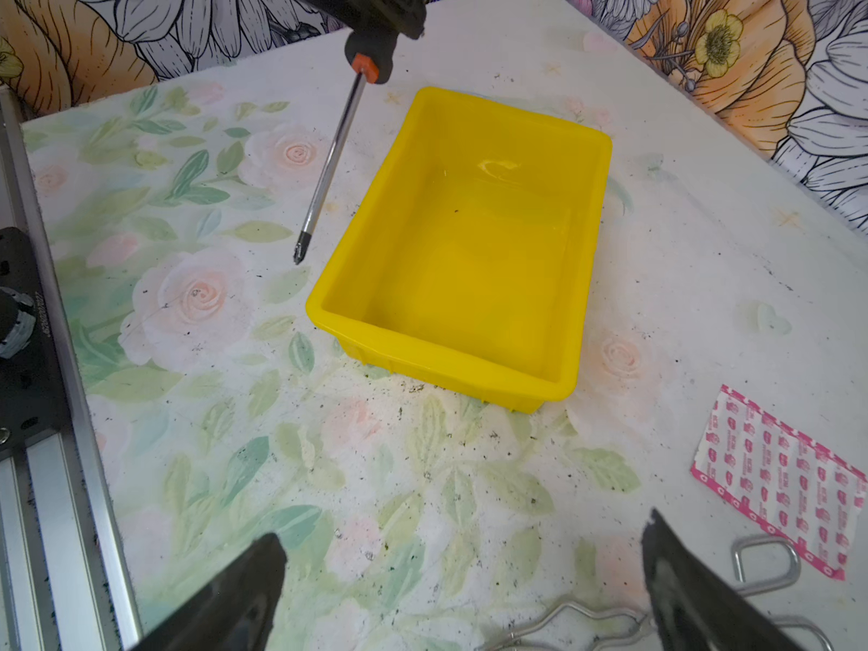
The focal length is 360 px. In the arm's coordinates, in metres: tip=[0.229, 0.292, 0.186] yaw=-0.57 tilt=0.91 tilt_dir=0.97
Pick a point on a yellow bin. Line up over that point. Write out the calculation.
Yellow bin: pixel (450, 292)
Spot straight below the gripper: (451, 534)
Error right in the picture: about -0.003 m
Error up in the picture: about 0.180 m
Picture right, in the arm's axes = (cos(yaw), sin(yaw)) = (cos(-0.57), sin(-0.57)) = (0.842, -0.540)
Picture up, in the arm's axes = (-sin(yaw), cos(yaw)) = (0.540, 0.842)
Move = error right * picture right + error up * picture up = -0.003 * (0.842, -0.540) + 0.180 * (0.540, 0.842) = (0.095, 0.153) m
New position = tip + move = (0.229, 0.292) + (0.095, 0.153) = (0.324, 0.445) m
Length of the move = sqrt(0.095^2 + 0.153^2) = 0.180 m
Lined up before the move (within 0.02 m)? 0.180 >= 0.02, so no
